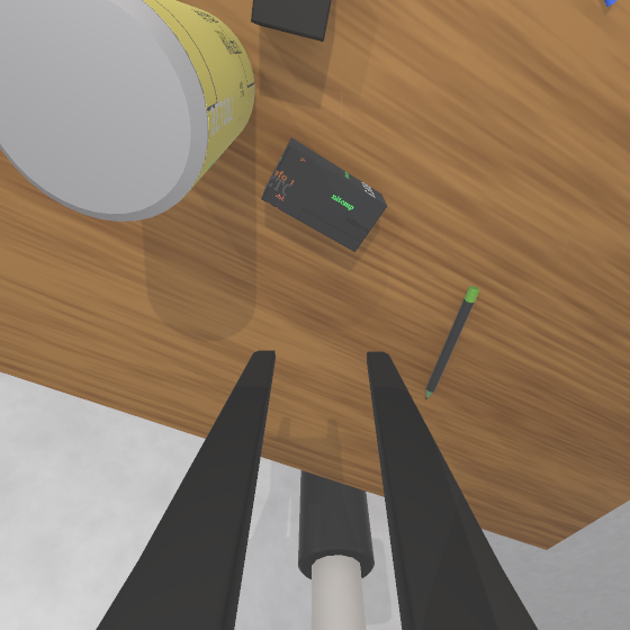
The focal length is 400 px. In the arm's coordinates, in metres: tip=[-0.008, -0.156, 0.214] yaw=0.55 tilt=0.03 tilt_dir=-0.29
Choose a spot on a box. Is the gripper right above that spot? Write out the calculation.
Box: at (323, 196)
Going straight down, the gripper lands at: (317, 210)
Offset right in the picture: about 0.003 m
Offset up in the picture: about 0.007 m
Picture right, in the arm's axes = (cos(yaw), sin(yaw)) = (cos(0.55), sin(0.55)) = (0.853, 0.523)
Picture up, in the arm's axes = (-sin(yaw), cos(yaw)) = (-0.523, 0.853)
Move = offset right * picture right + offset up * picture up = 0.003 * (0.853, 0.523) + 0.007 * (-0.523, 0.853) = (-0.001, 0.008) m
Goal = tip + move = (-0.008, -0.156) + (-0.001, 0.008) = (-0.009, -0.148) m
Length of the move = sqrt((-0.001)^2 + 0.008^2) = 0.008 m
Lined up (within 0.02 m)? 0.008 < 0.02, so yes
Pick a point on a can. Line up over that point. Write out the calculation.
Can: at (118, 100)
Going straight down, the gripper lands at: (317, 210)
Offset right in the picture: about -0.057 m
Offset up in the picture: about 0.064 m
Picture right, in the arm's axes = (cos(yaw), sin(yaw)) = (cos(0.55), sin(0.55)) = (0.853, 0.523)
Picture up, in the arm's axes = (-sin(yaw), cos(yaw)) = (-0.523, 0.853)
Move = offset right * picture right + offset up * picture up = -0.057 * (0.853, 0.523) + 0.064 * (-0.523, 0.853) = (-0.082, 0.025) m
Goal = tip + move = (-0.008, -0.156) + (-0.082, 0.025) = (-0.090, -0.131) m
Length of the move = sqrt((-0.082)^2 + 0.025^2) = 0.086 m
Already lined up (within 0.02 m)? 0.086 >= 0.02, so no
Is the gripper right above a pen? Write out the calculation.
Pen: at (452, 339)
Going straight down, the gripper lands at: (317, 210)
Offset right in the picture: about 0.102 m
Offset up in the picture: about -0.105 m
Picture right, in the arm's axes = (cos(yaw), sin(yaw)) = (cos(0.55), sin(0.55)) = (0.853, 0.523)
Picture up, in the arm's axes = (-sin(yaw), cos(yaw)) = (-0.523, 0.853)
Move = offset right * picture right + offset up * picture up = 0.102 * (0.853, 0.523) + (-0.105) * (-0.523, 0.853) = (0.142, -0.036) m
Goal = tip + move = (-0.008, -0.156) + (0.142, -0.036) = (0.134, -0.192) m
Length of the move = sqrt(0.142^2 + (-0.036)^2) = 0.146 m
Lined up (within 0.02 m)? 0.146 >= 0.02, so no
